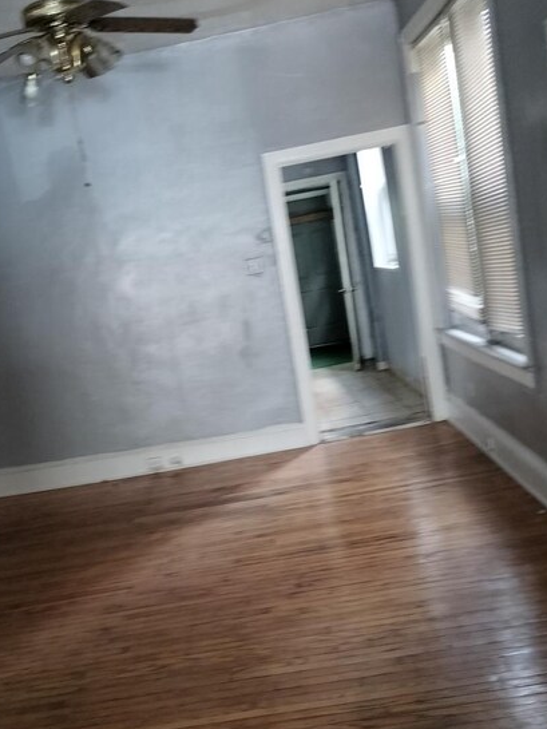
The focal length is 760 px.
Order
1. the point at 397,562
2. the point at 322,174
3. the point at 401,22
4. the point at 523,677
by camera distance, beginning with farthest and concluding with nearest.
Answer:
the point at 322,174, the point at 401,22, the point at 397,562, the point at 523,677

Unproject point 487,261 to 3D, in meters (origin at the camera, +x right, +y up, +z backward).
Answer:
(1.23, 0.59, -4.46)

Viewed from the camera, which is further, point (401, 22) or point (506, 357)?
point (401, 22)

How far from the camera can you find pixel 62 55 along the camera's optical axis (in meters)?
3.41

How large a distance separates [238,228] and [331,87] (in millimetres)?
1192

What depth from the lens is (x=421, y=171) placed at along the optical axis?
216 inches

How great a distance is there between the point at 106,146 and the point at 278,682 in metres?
4.06

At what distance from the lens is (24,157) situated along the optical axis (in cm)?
548

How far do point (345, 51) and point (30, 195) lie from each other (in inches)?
99.2

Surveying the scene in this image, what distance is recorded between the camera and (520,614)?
301 cm

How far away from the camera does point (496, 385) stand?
4.48 meters

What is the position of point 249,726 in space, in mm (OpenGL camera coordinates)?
(-84, -1232, -2558)

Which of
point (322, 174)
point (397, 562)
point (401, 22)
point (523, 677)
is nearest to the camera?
point (523, 677)

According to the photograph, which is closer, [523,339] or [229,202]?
[523,339]

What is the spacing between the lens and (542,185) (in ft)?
11.1

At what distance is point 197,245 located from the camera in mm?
5617

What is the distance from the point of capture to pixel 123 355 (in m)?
5.72

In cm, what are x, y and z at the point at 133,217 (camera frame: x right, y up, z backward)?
(-105, 109, -557)

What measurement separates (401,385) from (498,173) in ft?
11.9

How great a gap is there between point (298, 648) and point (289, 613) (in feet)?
0.97

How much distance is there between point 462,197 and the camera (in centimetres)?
482

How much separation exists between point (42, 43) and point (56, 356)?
282 centimetres
